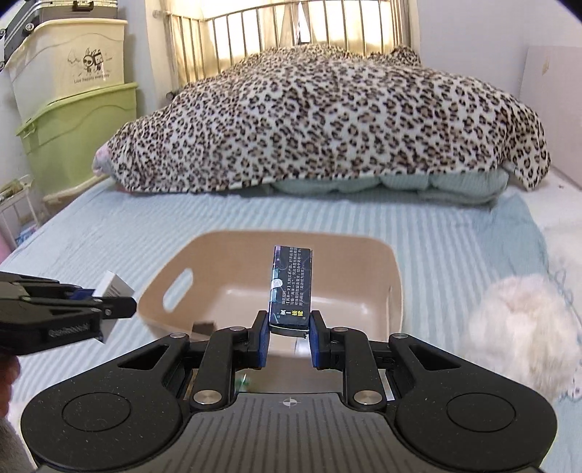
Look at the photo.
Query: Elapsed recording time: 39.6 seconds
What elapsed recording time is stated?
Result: The stated elapsed recording time is 39.6 seconds.
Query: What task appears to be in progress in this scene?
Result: Moving small items into or out of an open box
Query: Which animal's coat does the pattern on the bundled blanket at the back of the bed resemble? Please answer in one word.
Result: Leopard
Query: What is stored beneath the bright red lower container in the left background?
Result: The lower container in the left background is pale green, not bright red.
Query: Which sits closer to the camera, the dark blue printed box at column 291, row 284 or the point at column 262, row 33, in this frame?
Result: The dark blue printed box at column 291, row 284.
